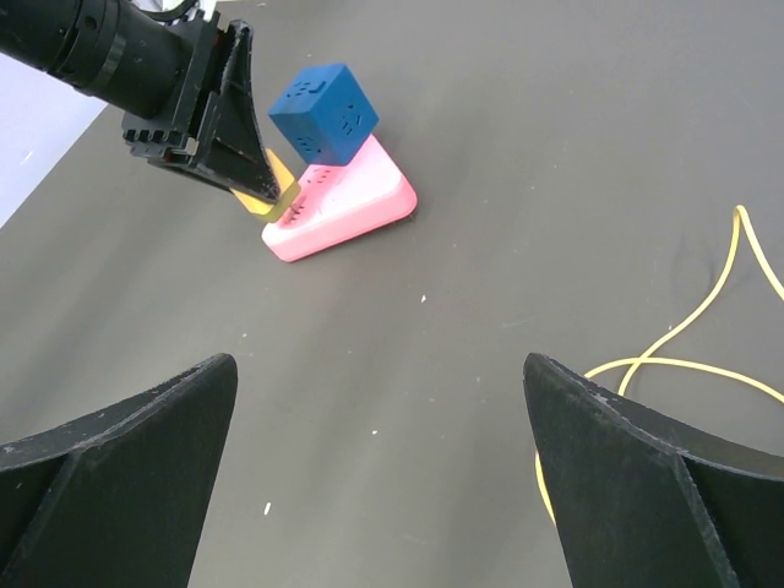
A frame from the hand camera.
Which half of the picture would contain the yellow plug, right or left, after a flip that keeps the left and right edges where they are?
Left
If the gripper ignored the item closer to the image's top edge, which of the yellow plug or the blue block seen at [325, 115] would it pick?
The yellow plug
